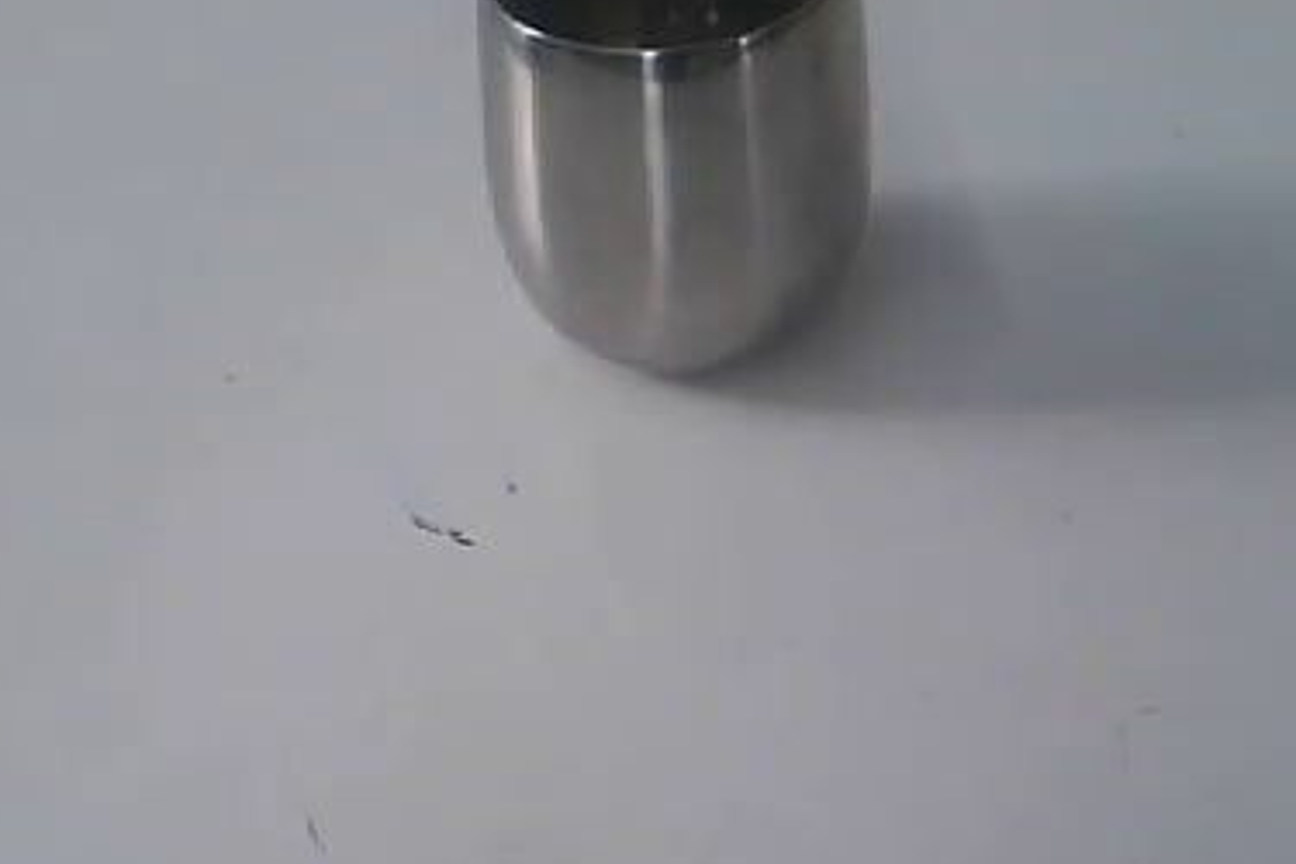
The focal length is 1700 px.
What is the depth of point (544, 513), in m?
0.322
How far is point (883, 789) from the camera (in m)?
0.270
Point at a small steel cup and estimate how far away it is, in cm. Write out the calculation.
Position in the image: (672, 60)
Edge pixels: (487, 136), (867, 122)
Size in pixels = √((867 − 487)² + (136 − 122)²) = 380 px
Actual size ≈ 6.9 cm
Depth = focal length × actual size ÷ size in pixels = 1700 × 6.9 ÷ 380 = 30.9 cm
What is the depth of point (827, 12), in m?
0.289
